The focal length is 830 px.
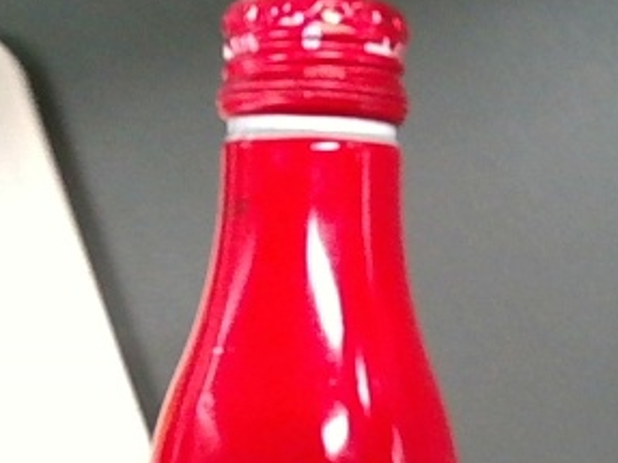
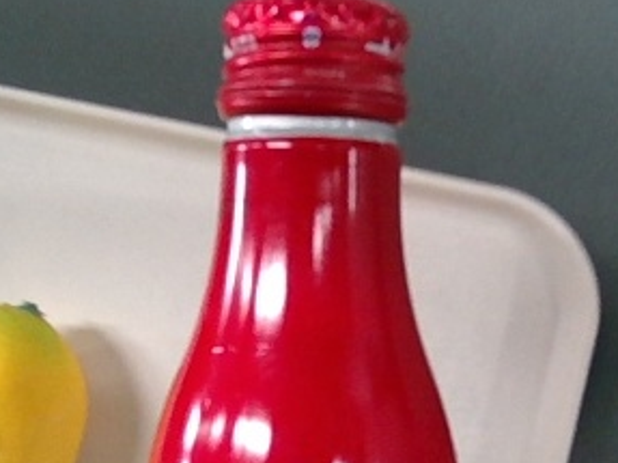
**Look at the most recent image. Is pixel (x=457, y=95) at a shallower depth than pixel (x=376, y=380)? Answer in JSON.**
{"value": false}

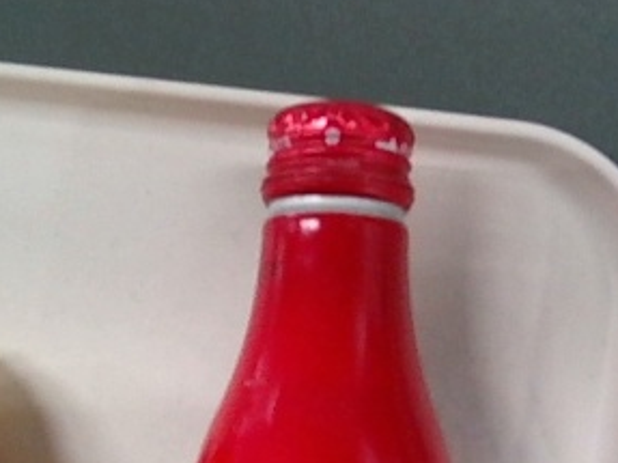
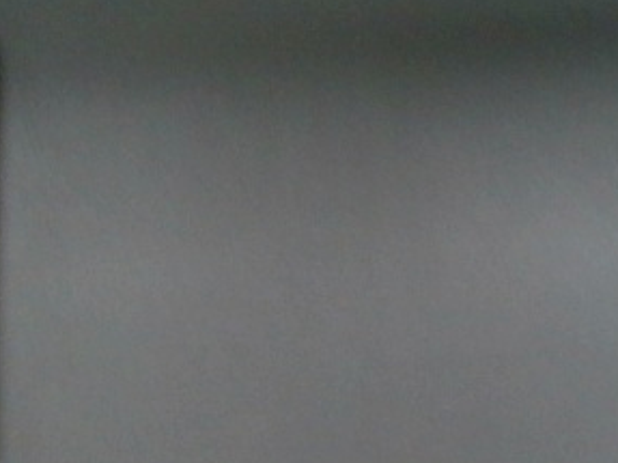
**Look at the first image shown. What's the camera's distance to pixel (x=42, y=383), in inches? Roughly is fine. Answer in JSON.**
{"value_in": 16}

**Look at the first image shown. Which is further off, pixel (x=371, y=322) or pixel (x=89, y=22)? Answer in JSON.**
{"value": "pixel (x=89, y=22)"}

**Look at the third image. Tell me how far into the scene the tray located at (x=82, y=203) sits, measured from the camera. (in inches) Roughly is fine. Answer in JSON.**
{"value_in": 8}

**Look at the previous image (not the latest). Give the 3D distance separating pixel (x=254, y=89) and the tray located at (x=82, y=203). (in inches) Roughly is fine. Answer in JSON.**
{"value_in": 2}

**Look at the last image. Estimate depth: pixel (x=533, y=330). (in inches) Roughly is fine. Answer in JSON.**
{"value_in": 16}

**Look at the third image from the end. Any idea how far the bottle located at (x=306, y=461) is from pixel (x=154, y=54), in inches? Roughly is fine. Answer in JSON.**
{"value_in": 7}

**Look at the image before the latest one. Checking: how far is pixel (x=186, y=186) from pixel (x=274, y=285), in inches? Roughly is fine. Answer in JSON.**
{"value_in": 2}

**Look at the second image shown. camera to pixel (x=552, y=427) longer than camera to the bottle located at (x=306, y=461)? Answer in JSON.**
{"value": true}

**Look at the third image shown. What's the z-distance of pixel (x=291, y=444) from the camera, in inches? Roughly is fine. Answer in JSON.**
{"value_in": 5}

